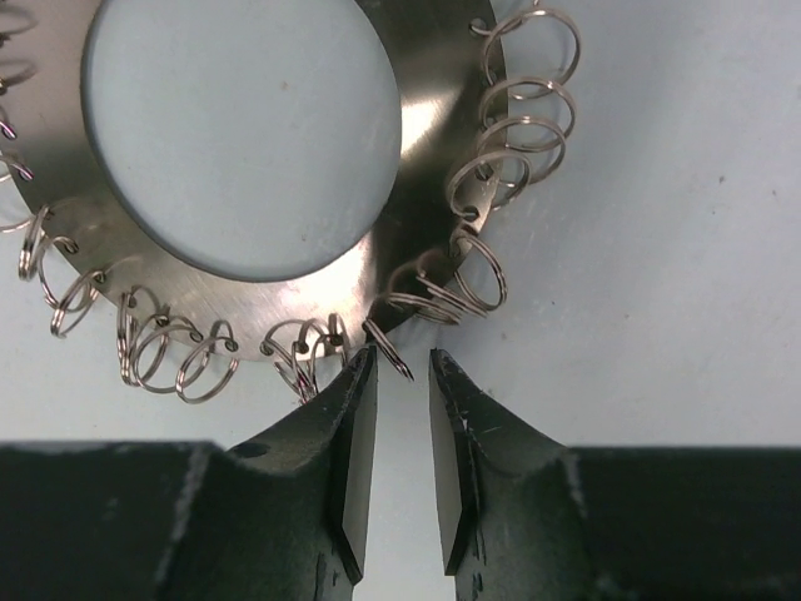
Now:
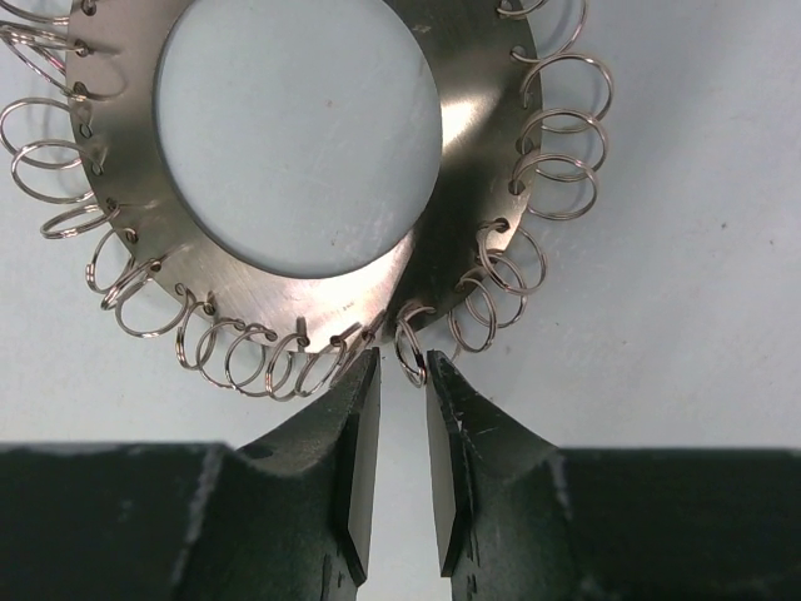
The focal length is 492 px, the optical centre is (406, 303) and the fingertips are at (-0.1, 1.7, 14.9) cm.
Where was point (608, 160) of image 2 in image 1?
[578, 125]
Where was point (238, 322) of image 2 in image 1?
[196, 333]
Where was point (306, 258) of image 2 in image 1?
[274, 258]
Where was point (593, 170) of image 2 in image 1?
[564, 135]
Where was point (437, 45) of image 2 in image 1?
[391, 21]
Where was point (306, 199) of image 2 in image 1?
[269, 194]
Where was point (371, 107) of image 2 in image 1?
[328, 87]
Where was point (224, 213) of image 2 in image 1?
[176, 217]
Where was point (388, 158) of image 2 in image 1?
[351, 141]
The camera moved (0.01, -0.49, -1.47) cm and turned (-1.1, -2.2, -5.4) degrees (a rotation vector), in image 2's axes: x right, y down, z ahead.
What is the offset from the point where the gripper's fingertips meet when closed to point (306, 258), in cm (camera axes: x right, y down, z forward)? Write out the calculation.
Match in image 1: (274, 258)
Lens distortion: small
Corrected for the turn = (274, 258) rotated by (1.1, 2.2, 5.4) degrees = (299, 238)
Disparity in y = 238 - 258 = -20 px
Pixels from centre = 238 - 303 = -65 px
Depth = (focal length * move down - pixels from centre * move ahead) / disparity = (492 * (-0.49) - (-65) * (-1.47)) / (-20) = (-241.08 - 95.55) / (-20) = -336.63 / (-20) = 16.8 cm
Right of the camera = (x - centre x) * depth / focal length = (306 - 406) * 16.8 / 492 = -3.4 cm
Down from the camera = (y - centre y) * depth / focal length = (258 - 303) * 16.8 / 492 = -1.5 cm
From the fingertips = (right, down, depth) - fingertips = (-3.4, -1.5, 16.8) - (-0.1, 1.7, 14.9) = (-3.3, -3.2, 1.9) cm
Would closing now pinch that exact spot? no
